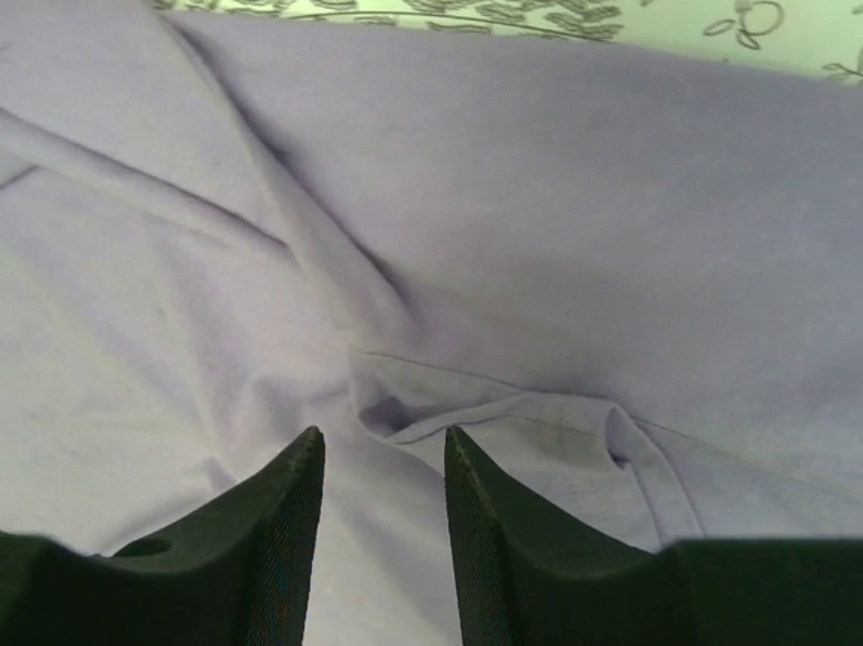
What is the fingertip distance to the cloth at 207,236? 4.1in
